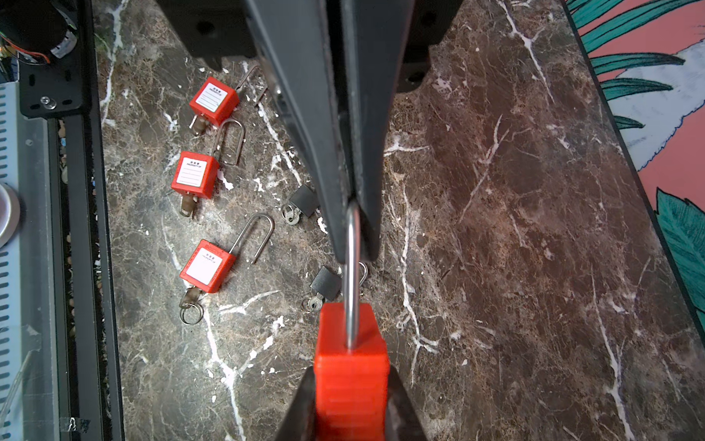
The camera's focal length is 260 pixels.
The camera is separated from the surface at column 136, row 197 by 31.4 cm.
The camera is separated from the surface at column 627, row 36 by 40.7 cm.
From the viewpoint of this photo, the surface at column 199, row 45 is 9.5 cm away.
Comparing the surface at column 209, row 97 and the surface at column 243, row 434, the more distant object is the surface at column 209, row 97.
